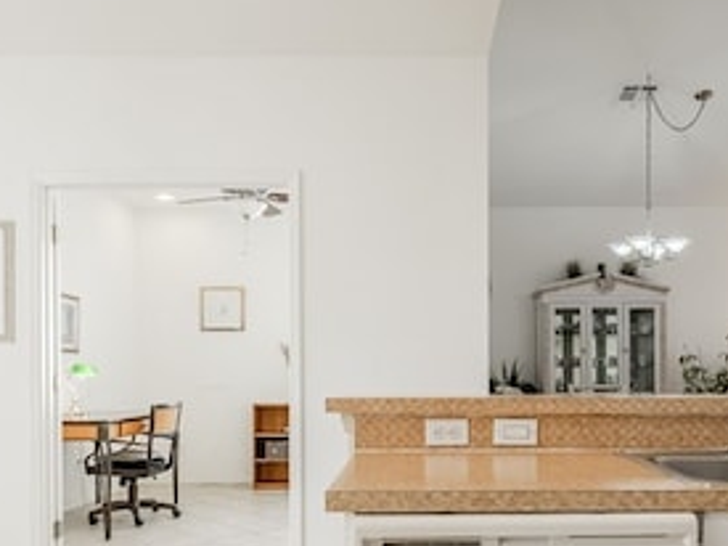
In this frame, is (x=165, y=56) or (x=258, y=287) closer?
(x=165, y=56)

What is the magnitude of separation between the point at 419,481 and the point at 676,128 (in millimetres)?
5122

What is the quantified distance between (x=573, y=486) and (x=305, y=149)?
2624mm

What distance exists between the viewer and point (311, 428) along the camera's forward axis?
3.42 meters

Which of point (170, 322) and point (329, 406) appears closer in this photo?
point (329, 406)

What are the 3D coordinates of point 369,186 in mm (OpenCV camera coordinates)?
(44, -393, 3547)

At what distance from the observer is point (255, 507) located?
549 centimetres

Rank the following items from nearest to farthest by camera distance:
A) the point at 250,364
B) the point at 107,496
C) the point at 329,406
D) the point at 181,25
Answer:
the point at 329,406 → the point at 181,25 → the point at 107,496 → the point at 250,364

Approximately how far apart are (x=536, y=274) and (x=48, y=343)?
14.8 ft

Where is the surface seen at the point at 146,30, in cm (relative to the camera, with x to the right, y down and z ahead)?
(-96, -107, 355)

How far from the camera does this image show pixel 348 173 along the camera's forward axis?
356 cm

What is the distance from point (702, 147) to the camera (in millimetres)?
5826

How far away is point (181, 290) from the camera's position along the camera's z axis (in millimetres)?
6998

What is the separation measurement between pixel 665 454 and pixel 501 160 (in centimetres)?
461

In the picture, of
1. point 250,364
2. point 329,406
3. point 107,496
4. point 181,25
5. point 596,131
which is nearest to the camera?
point 329,406

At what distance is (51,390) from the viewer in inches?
146

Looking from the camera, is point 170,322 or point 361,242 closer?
point 361,242

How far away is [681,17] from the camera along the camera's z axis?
14.2 ft

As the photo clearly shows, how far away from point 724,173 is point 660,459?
5235 millimetres

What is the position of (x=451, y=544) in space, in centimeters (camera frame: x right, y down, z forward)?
(16, 48, 121)

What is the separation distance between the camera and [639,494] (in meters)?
1.20

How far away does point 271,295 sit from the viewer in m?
6.97

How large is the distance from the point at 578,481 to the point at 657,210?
19.5 ft
